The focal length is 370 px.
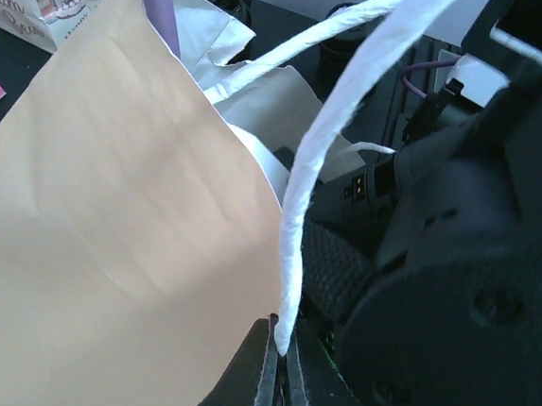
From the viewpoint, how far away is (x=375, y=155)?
46.9cm

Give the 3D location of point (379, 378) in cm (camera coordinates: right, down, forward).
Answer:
(2.0, 3.3, 6.8)

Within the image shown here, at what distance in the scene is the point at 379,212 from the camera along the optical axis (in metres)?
0.132

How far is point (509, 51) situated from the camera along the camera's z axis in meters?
0.102

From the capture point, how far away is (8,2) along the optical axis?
0.433 metres

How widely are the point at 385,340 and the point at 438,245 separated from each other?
0.020m

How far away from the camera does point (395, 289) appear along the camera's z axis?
0.060 metres

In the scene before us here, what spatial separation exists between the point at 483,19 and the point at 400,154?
50 millimetres

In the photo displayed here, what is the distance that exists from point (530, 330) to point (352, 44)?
455mm

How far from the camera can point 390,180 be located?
0.456ft

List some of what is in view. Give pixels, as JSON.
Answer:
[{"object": "brown bag", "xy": [98, 227]}]

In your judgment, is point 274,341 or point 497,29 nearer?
point 274,341

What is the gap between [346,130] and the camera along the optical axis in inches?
19.16

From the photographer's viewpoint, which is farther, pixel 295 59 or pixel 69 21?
pixel 295 59

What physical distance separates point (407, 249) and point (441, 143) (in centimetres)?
7.5

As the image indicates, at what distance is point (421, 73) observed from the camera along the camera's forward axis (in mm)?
568

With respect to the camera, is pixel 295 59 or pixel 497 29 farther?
pixel 295 59

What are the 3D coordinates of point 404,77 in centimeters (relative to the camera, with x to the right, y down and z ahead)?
(19.8, -18.6, 54.8)
